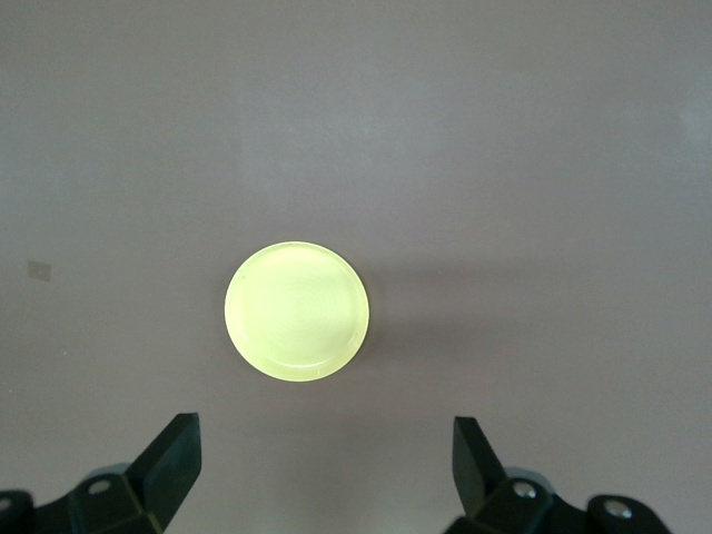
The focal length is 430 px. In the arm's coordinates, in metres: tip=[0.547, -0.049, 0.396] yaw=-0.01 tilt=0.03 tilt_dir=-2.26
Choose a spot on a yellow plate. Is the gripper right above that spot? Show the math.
Yellow plate: pixel (295, 299)
Going straight down, the gripper lands at: (353, 272)
Gap right in the picture ≈ -0.078 m
Gap up in the picture ≈ -0.038 m
Picture right, in the arm's axes = (cos(yaw), sin(yaw)) = (cos(-0.01), sin(-0.01)) = (1.000, -0.010)
Picture up, in the arm's axes = (-sin(yaw), cos(yaw)) = (0.010, 1.000)
Move = gap right · picture right + gap up · picture up = -0.078 · (1.000, -0.010) + (-0.038) · (0.010, 1.000) = (-0.078, -0.037) m
New position = tip + move = (0.547, -0.049) + (-0.078, -0.037) = (0.469, -0.086) m
Length of the move = √((-0.078)² + (-0.037)²) = 0.086 m
Lined up (within 0.02 m)? 0.086 ≥ 0.02, so no
